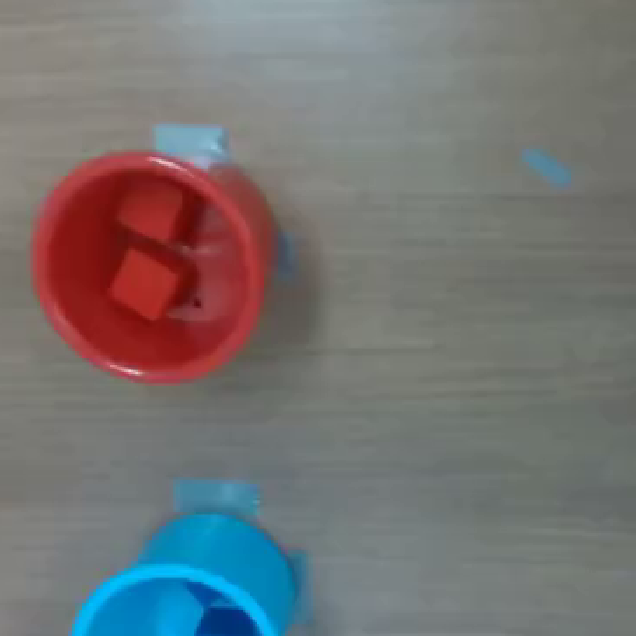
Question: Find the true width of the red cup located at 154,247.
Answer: About 0.096 m.

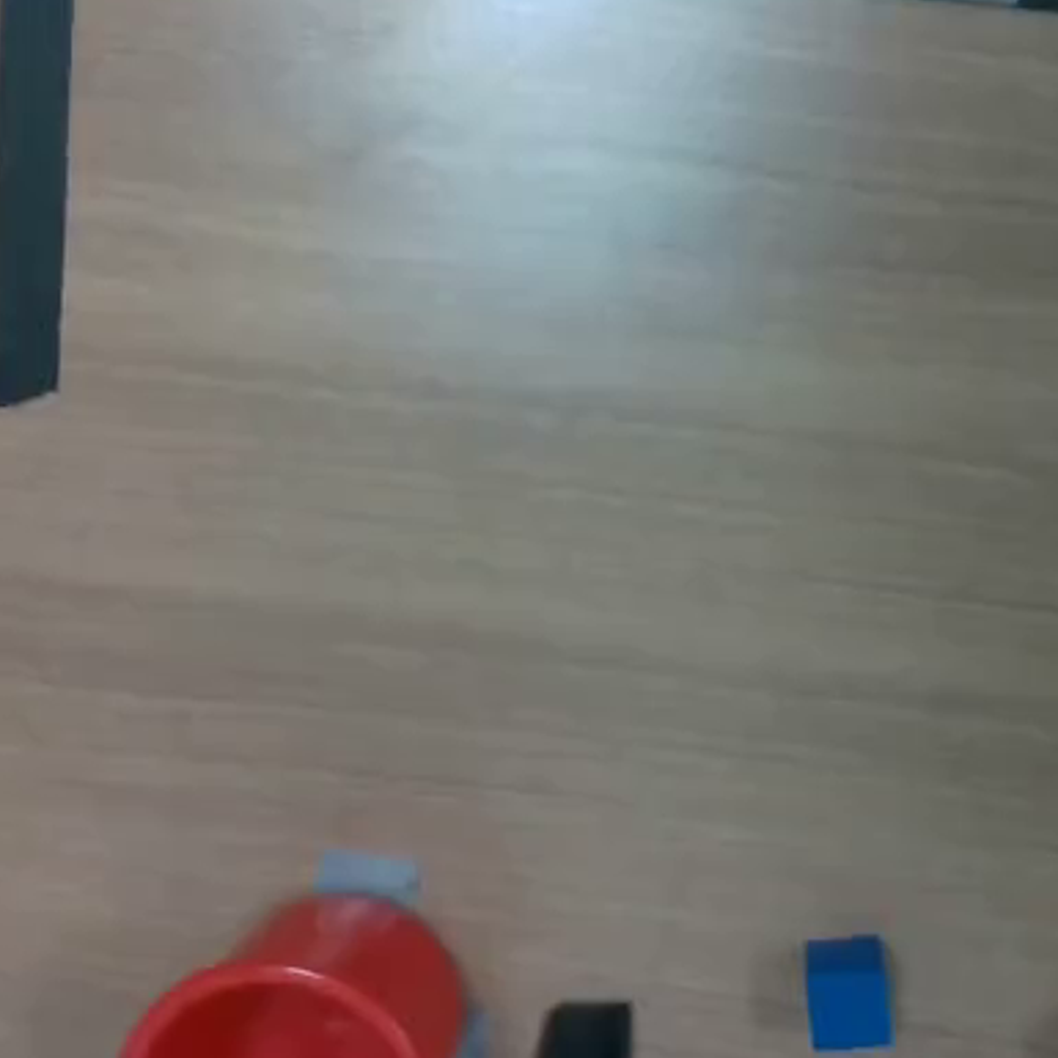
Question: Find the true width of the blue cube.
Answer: About 0.025 m.

